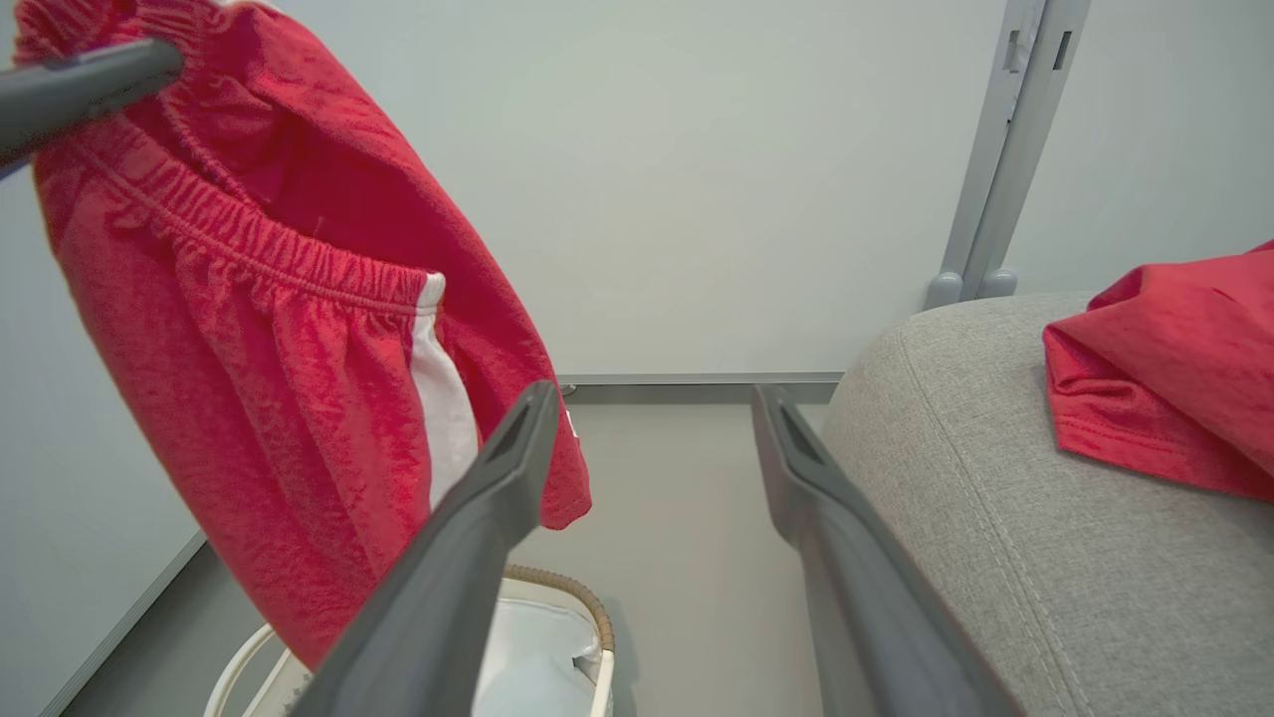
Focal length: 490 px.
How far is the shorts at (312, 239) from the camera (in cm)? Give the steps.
Real size ≈ 11.4 cm
Opposite edges: (108, 370), (425, 168)
Apparent size = √((425 - 108)² + (370 - 168)²) = 376 px
Distance from the camera = focal length · real size / apparent size = 490 · 11.4 / 376 = 14.9 cm
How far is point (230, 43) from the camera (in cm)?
14.9
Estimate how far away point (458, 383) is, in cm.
18.3
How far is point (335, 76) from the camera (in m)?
0.163
